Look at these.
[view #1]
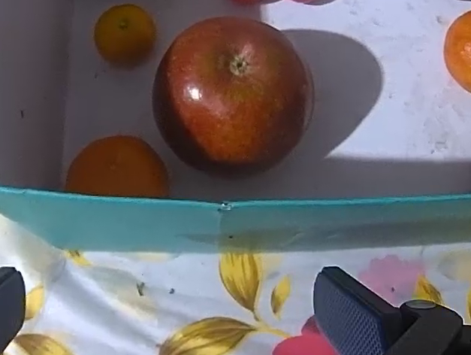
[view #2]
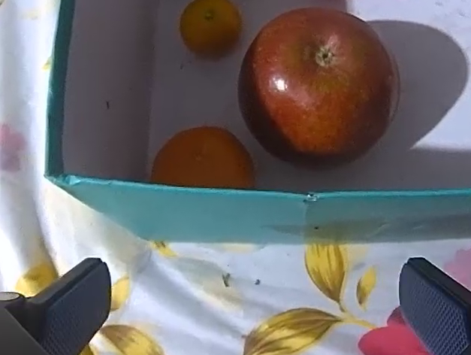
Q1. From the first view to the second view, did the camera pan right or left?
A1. Left.

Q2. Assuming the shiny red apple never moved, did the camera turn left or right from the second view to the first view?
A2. Right.

